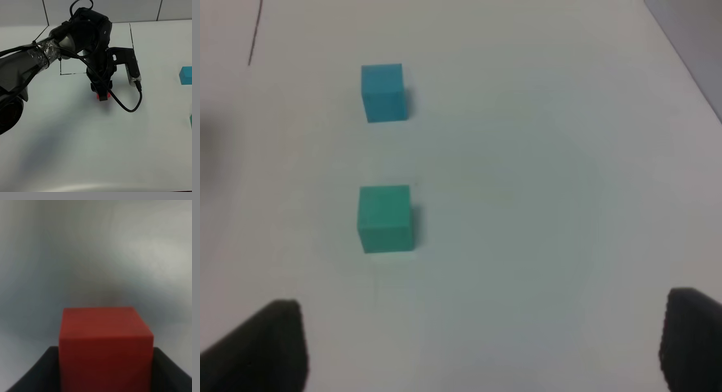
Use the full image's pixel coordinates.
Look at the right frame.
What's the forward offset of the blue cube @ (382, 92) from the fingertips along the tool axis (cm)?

About 37.7 centimeters.

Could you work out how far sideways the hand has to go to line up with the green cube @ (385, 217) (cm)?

5.5 centimeters to the left.

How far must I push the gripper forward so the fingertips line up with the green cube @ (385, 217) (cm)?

About 25.0 centimeters.

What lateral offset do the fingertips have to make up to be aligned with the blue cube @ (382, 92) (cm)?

6.7 centimeters to the left.

